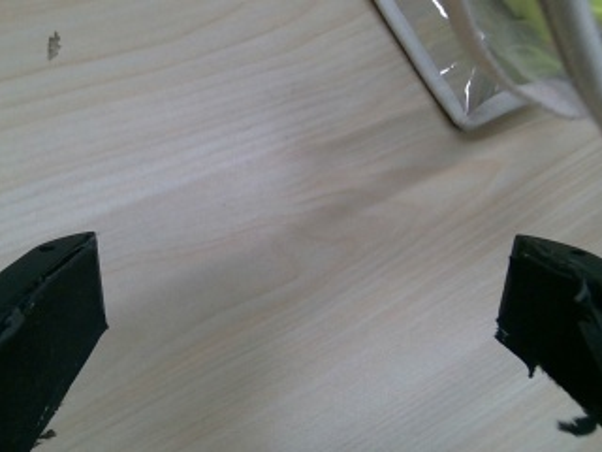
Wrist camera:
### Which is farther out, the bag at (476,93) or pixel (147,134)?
The bag at (476,93)

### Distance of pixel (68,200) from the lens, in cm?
Around 17.3cm

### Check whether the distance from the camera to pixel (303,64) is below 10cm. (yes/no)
No

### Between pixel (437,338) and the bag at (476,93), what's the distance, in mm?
Around 134mm

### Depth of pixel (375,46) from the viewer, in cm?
Around 23.3cm

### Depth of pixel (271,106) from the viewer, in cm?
Around 20.8cm

